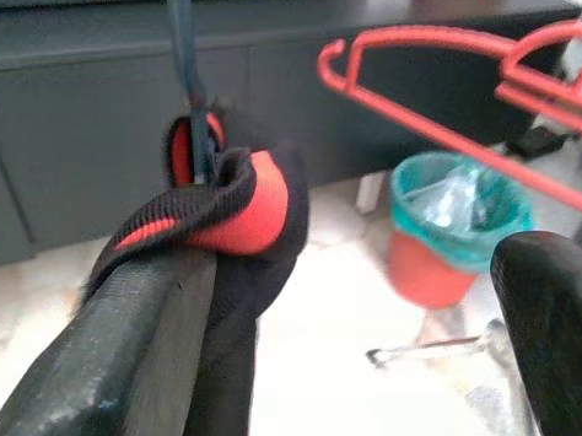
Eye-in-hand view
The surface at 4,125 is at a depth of 24.3 inches.
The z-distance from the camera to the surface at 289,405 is 30.9 inches.
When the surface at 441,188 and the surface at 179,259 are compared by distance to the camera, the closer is the surface at 179,259.
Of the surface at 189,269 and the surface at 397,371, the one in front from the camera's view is the surface at 189,269.
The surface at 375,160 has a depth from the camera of 36.1 inches.
